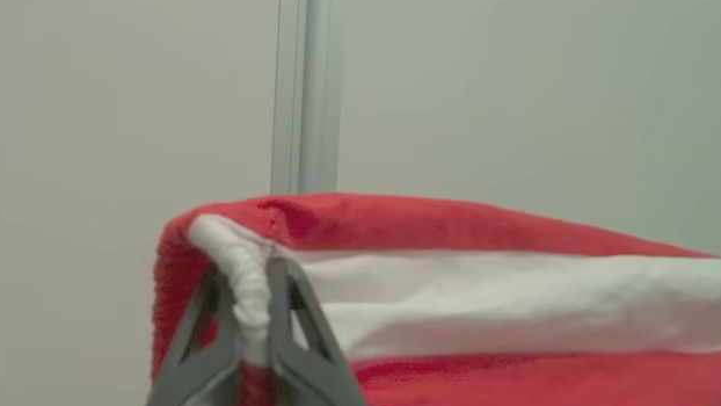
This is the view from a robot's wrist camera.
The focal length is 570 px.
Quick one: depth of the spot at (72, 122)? roughly 0.385 m
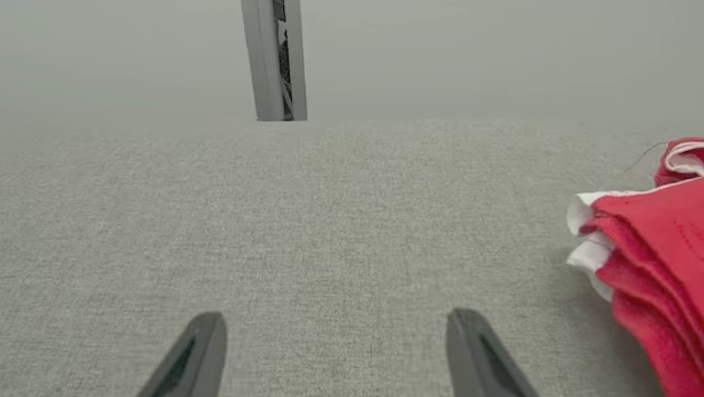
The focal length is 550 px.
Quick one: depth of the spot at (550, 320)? roughly 0.222 m
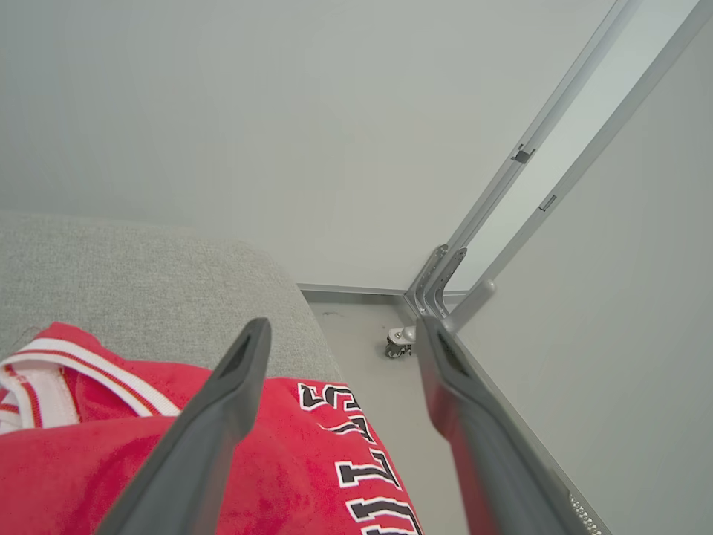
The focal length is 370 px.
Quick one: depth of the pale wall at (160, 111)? roughly 0.503 m
